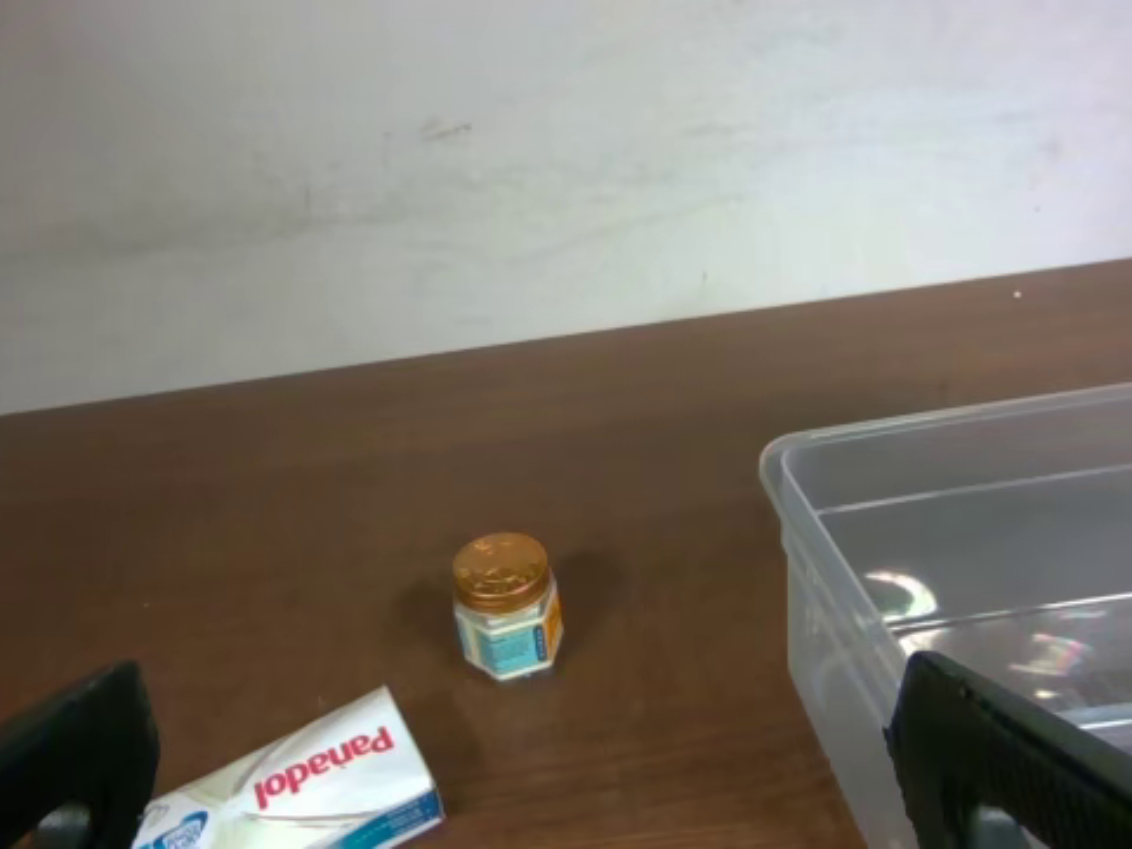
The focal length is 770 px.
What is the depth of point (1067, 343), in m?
0.515
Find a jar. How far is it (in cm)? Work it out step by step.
Position in the image: (510, 626)
Edge pixels: (492, 536), (520, 675)
Size in pixels = sqrt((520 - 492)^2 + (675 - 536)^2) = 142 px
True size: about 5.8 cm
Depth = focal length * true size / size in pixels = 770 * 5.8 / 142 = 31.5 cm
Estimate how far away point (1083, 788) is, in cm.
6.4
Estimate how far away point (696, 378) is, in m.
0.540
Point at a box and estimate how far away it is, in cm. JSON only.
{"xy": [1038, 534], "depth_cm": 29.5}
